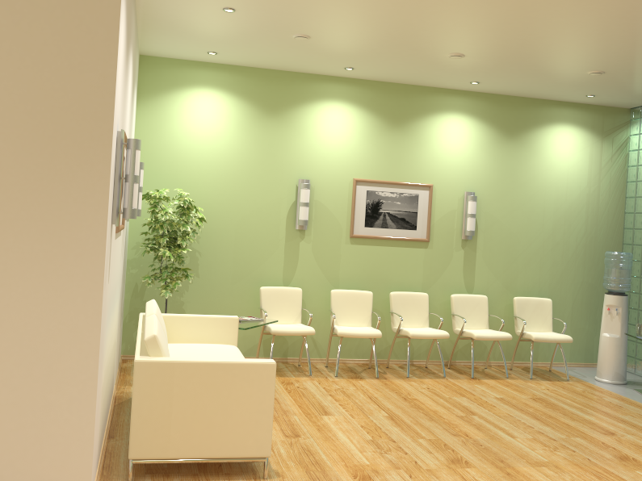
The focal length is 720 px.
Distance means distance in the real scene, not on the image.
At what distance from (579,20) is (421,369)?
4.36m

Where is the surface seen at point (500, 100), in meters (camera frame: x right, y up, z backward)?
(2.21, 1.73, -8.80)

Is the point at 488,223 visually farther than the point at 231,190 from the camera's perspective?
Yes

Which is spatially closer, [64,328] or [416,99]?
[64,328]

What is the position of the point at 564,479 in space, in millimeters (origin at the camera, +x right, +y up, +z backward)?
(1653, -1622, -4907)

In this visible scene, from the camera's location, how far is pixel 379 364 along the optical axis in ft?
28.0

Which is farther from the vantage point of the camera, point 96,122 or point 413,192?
point 413,192

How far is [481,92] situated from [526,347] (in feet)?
10.6

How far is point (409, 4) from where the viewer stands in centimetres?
545

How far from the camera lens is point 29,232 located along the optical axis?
3.76 metres

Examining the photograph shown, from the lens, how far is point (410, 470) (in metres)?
4.88

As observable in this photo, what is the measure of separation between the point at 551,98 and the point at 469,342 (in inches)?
126

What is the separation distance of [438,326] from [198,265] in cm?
299

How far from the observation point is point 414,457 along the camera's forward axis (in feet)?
16.9

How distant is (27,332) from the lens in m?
3.78

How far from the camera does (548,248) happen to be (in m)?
9.03

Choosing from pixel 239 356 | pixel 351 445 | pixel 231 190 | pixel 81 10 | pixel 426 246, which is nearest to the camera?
pixel 81 10

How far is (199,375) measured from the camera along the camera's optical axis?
4420mm

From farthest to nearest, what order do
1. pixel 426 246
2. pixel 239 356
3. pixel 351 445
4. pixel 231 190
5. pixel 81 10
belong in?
pixel 426 246, pixel 231 190, pixel 239 356, pixel 351 445, pixel 81 10

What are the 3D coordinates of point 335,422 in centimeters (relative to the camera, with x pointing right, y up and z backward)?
(12, -150, -594)

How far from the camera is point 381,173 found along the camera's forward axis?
27.8 ft

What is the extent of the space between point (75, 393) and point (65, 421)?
16 cm

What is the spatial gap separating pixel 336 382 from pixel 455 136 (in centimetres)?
335
